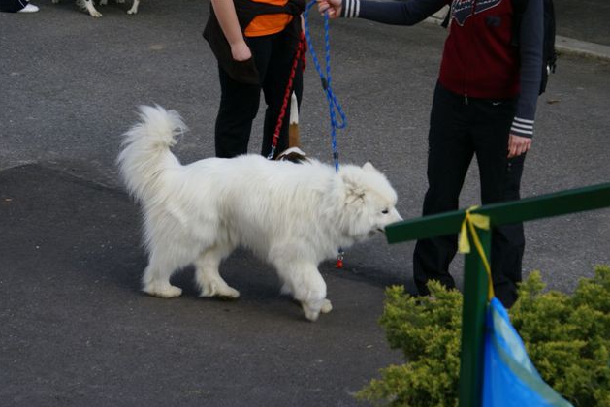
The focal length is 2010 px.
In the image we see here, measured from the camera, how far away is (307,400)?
28.3 ft

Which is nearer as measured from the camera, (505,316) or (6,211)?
(505,316)

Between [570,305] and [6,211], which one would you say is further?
[6,211]

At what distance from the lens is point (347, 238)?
977 centimetres

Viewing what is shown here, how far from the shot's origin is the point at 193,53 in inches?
752

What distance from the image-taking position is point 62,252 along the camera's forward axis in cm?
1159

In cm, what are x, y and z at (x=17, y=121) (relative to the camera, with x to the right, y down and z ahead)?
(-226, -64, 1580)

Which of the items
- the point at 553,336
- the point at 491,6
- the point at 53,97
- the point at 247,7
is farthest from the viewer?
the point at 53,97

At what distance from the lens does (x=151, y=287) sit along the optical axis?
10.5m

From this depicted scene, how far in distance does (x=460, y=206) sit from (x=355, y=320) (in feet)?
9.56

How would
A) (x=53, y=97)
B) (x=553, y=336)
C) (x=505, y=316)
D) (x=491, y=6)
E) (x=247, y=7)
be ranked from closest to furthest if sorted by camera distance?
(x=505, y=316) < (x=553, y=336) < (x=491, y=6) < (x=247, y=7) < (x=53, y=97)

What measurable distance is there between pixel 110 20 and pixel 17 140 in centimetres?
623

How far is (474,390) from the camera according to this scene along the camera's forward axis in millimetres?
4985

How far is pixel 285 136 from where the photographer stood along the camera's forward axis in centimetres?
1211

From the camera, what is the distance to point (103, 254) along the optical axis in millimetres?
11625

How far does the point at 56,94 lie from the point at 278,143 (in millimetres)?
5369

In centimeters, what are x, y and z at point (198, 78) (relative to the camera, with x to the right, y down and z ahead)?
(-95, -112, 1787)

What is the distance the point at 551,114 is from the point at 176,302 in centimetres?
661

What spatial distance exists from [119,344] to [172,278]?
155 cm

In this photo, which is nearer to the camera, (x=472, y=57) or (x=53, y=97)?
(x=472, y=57)

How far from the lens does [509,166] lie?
9610 millimetres

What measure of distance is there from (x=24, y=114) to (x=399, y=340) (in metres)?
9.72

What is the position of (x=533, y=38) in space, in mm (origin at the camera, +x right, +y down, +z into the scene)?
(1009, -729, 8852)
